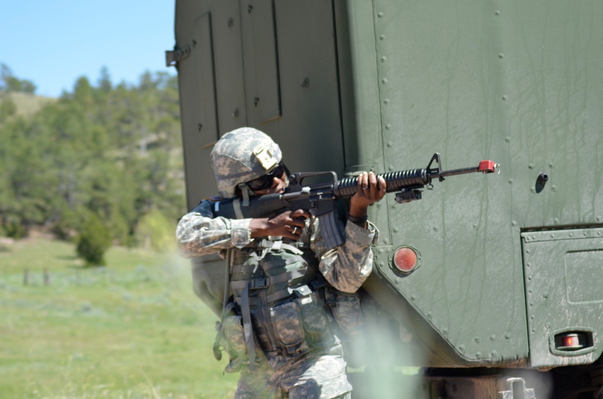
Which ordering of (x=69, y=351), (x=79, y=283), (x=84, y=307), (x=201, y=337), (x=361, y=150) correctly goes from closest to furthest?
(x=361, y=150), (x=69, y=351), (x=201, y=337), (x=84, y=307), (x=79, y=283)

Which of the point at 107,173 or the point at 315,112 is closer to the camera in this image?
the point at 315,112

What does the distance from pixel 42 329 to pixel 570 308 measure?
2023 cm

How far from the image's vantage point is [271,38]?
3.93 metres

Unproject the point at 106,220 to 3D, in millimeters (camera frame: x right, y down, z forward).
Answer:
(-19344, 2123, 74250)

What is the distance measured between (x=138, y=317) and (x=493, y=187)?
83.9 feet

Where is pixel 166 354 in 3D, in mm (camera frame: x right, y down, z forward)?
(-3158, 3625, 17547)

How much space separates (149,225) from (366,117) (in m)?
72.5

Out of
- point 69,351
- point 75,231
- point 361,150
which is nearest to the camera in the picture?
point 361,150

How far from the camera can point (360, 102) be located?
3.33m

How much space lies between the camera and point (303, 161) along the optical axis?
12.3 ft

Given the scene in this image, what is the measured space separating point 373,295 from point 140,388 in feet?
13.5

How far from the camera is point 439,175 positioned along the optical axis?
306 cm

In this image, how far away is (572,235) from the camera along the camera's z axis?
356 centimetres

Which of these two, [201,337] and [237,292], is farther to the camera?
[201,337]

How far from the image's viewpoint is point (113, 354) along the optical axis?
1684 centimetres

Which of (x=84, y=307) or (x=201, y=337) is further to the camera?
(x=84, y=307)

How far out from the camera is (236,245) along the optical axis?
11.2 ft

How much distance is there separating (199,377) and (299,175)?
9722 millimetres

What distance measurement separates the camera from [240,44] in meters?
4.27

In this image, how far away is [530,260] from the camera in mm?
3484

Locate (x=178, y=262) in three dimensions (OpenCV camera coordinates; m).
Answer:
(-1.29, 0.66, 7.89)

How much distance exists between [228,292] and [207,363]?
11810 mm
